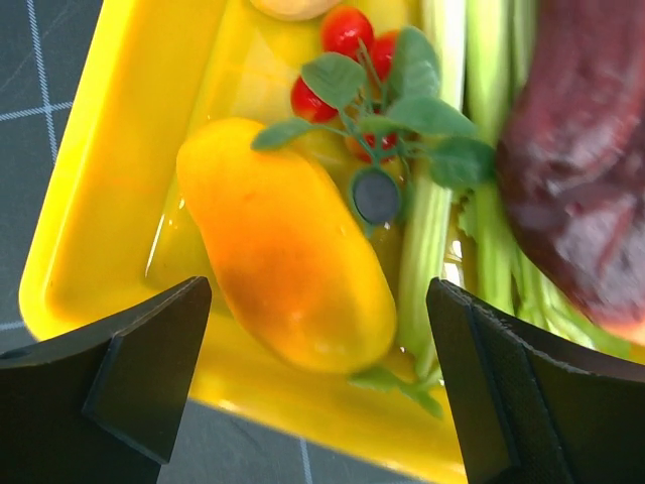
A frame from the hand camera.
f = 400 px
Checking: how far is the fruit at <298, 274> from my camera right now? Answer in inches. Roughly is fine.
That's 5 inches.
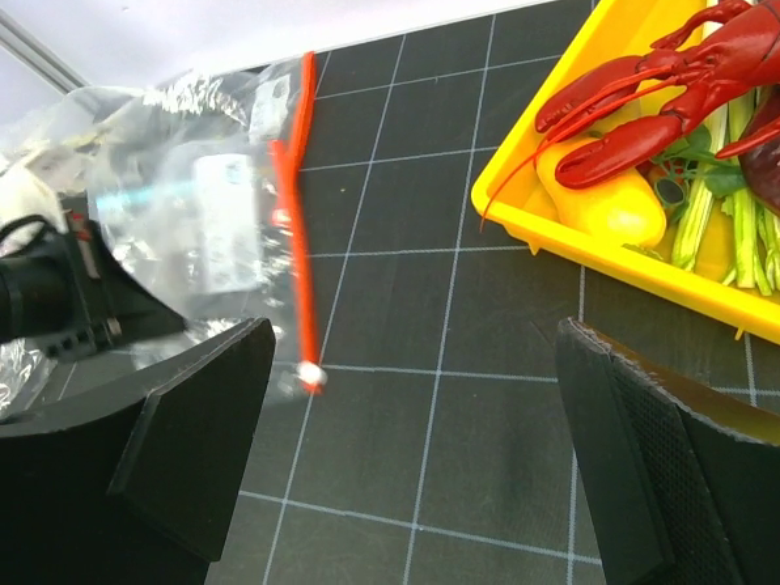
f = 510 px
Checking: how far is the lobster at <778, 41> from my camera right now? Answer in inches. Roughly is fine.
That's 12 inches.
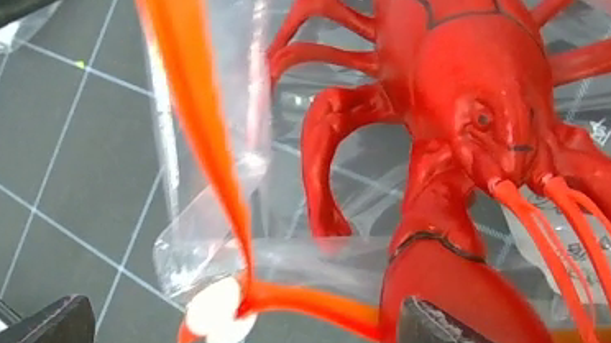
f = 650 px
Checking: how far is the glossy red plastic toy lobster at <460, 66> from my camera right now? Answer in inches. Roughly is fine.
That's 7 inches.
